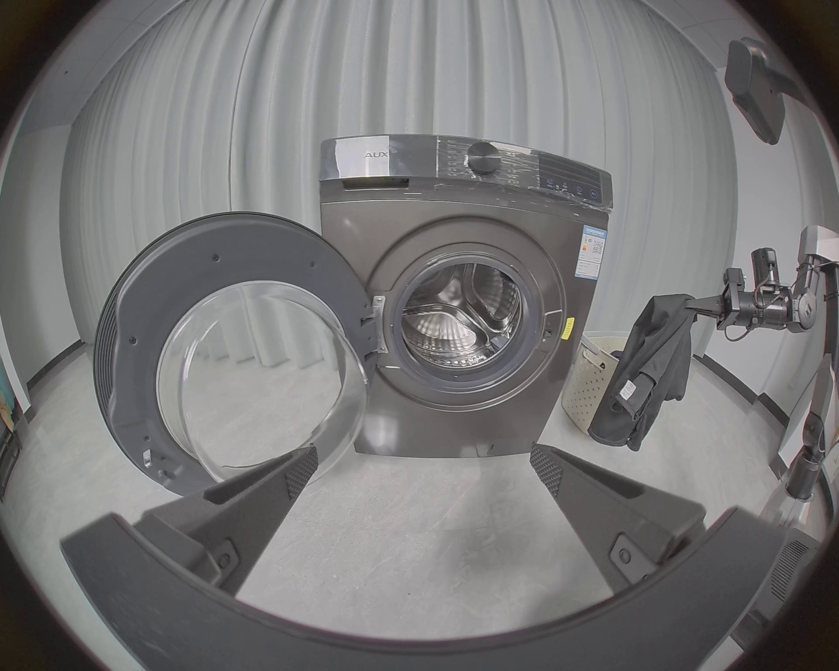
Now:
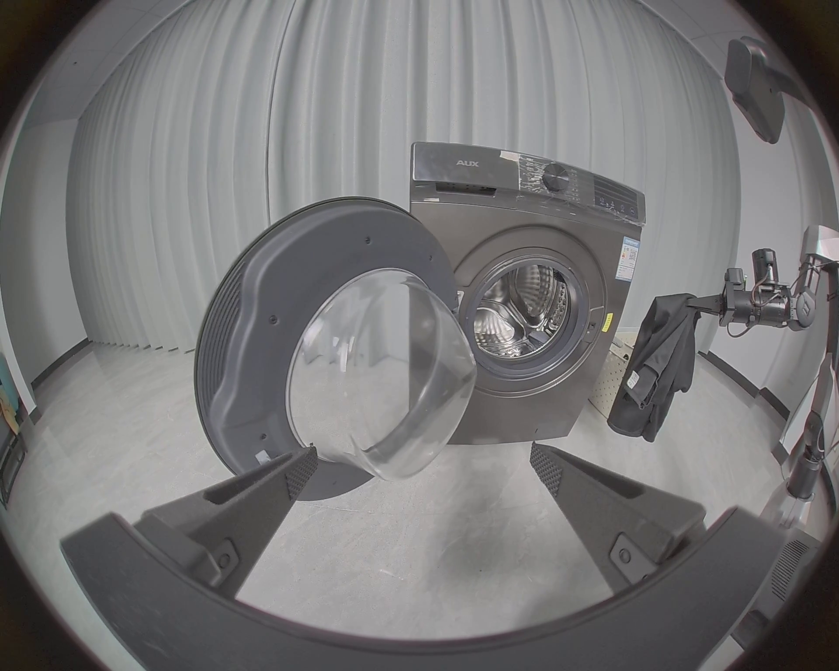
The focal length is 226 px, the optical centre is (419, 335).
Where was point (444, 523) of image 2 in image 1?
[378, 540]
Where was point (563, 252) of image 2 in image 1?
[504, 247]
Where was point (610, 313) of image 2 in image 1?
[571, 318]
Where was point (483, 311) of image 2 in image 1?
[439, 315]
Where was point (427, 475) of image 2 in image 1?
[370, 488]
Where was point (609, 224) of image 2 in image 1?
[562, 210]
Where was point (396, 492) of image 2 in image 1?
[336, 503]
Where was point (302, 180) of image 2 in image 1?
[262, 184]
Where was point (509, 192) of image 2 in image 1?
[425, 181]
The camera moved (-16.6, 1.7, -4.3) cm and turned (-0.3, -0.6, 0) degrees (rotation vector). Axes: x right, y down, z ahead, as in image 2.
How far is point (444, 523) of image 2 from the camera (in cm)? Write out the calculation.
In image 1: (378, 540)
Lens distortion: too large to triangulate
Estimated depth ≈ 49.7 cm
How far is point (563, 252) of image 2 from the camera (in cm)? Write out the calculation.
In image 1: (504, 247)
Lens distortion: too large to triangulate
Estimated depth ≈ 45.3 cm
